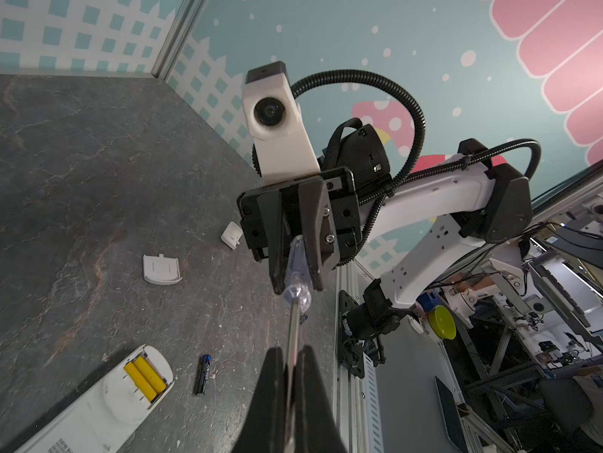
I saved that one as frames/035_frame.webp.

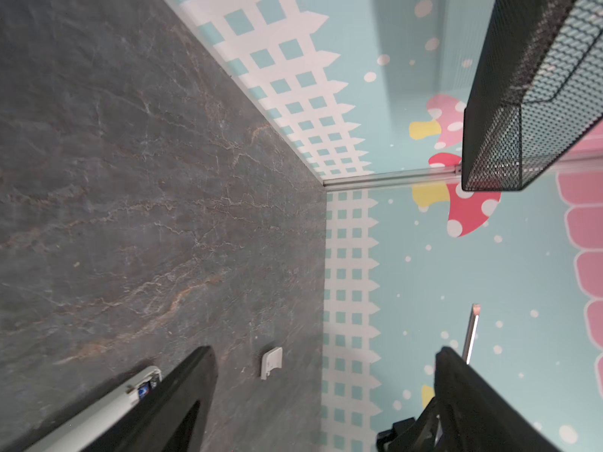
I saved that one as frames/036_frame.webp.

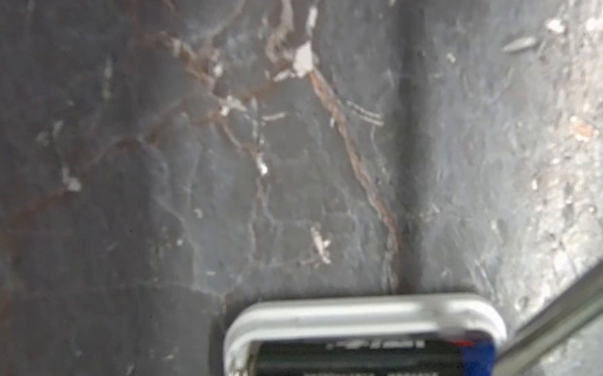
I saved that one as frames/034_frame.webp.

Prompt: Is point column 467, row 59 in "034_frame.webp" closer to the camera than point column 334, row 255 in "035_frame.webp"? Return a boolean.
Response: True

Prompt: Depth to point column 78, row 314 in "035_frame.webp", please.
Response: Approximately 26 cm

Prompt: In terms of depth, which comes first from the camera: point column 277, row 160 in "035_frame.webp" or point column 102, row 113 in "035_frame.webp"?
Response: Point column 277, row 160 in "035_frame.webp"

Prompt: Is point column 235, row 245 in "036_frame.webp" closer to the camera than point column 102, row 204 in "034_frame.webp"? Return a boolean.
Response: False

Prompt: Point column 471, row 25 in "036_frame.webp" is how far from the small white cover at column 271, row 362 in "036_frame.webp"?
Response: Approximately 57 cm

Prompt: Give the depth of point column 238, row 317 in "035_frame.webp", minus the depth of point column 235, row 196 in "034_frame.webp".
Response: 31 cm

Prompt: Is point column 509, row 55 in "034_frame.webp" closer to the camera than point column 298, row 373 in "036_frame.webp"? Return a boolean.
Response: True

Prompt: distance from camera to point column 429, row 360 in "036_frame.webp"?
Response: Approximately 64 cm

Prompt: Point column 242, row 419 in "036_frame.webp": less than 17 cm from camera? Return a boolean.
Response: False

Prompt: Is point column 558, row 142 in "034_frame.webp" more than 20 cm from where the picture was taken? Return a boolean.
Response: False

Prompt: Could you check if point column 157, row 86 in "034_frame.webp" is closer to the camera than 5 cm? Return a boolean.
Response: False

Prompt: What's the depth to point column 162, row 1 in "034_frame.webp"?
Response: Approximately 9 cm

